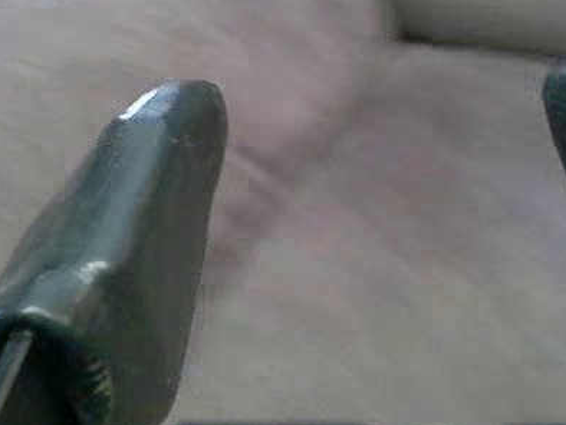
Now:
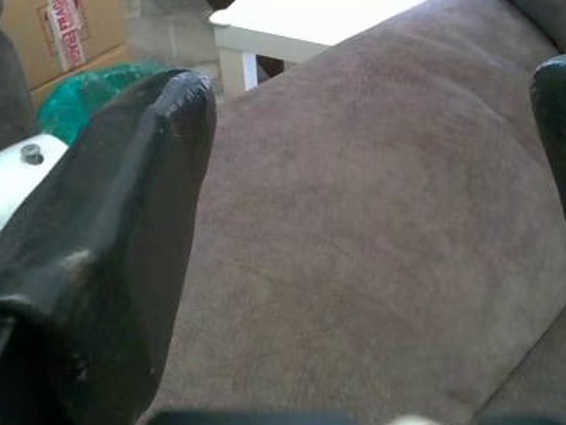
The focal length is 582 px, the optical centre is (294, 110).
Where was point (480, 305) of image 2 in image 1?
[242, 74]
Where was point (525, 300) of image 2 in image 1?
[287, 78]
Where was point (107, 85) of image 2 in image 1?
out of view
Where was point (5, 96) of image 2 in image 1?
out of view
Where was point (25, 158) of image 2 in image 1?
out of view
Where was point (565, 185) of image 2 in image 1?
on the gripper
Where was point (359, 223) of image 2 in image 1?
[112, 15]
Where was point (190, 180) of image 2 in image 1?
on the gripper
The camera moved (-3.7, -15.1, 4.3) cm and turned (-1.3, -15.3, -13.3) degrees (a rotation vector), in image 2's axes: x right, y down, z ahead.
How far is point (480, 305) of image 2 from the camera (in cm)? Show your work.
In image 1: (242, 74)
Lens distortion: small
With the camera's turn undone = (242, 74) rotated by (1.3, 15.3, 13.3) degrees = (409, 67)
Disparity in y = 67 - 305 = -238 px
Pixels from centre = 67 - 110 = -43 px
Depth = (focal length * move down - pixels from centre * move ahead) / disparity = (582 * (-15.1) - (-43) * 4.3) / (-238) = (-8788.2 - (-184.9)) / (-238) = -8603.3 / (-238) = 36.1 cm
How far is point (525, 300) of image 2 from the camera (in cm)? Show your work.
In image 1: (287, 78)
Lens distortion: small
With the camera's turn undone = (287, 78) rotated by (1.3, 15.3, 13.3) degrees = (454, 81)
Disparity in y = 81 - 300 = -219 px
Pixels from centre = 81 - 110 = -29 px
Depth = (focal length * move down - pixels from centre * move ahead) / disparity = (582 * (-15.1) - (-29) * 4.3) / (-219) = (-8788.2 - (-124.7)) / (-219) = -8663.5 / (-219) = 39.6 cm
